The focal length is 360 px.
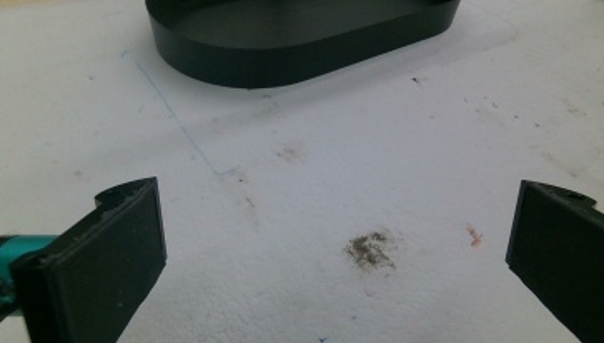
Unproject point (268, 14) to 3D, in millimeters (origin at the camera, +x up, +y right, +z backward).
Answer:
(148, -31, -340)

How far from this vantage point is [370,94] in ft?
0.882

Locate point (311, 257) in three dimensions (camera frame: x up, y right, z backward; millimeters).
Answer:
(-41, 5, -171)

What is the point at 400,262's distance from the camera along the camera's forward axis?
173 mm

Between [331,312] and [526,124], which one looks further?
[526,124]

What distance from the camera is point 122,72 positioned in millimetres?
263

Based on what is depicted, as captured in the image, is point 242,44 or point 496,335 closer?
point 496,335

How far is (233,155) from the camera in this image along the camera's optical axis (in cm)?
21.4

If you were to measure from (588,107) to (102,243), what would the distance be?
344 millimetres

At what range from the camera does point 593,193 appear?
0.703ft

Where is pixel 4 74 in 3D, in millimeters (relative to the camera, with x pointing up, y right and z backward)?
(68, -209, -250)

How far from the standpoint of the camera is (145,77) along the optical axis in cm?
26.1

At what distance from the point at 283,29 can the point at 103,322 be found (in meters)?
0.302

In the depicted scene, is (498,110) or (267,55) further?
(498,110)

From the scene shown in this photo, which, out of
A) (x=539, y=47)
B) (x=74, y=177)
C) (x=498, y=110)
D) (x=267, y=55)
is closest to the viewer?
(x=74, y=177)

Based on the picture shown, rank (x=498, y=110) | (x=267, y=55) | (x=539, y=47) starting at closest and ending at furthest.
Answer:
(x=267, y=55) < (x=498, y=110) < (x=539, y=47)

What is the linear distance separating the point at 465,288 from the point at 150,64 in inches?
10.10

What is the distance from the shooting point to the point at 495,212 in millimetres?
199

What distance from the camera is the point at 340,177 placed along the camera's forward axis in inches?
8.19

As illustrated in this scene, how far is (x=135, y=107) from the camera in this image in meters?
0.237

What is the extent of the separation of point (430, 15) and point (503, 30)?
0.383ft

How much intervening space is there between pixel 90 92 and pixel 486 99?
288 mm

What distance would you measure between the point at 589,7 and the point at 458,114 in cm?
34.9
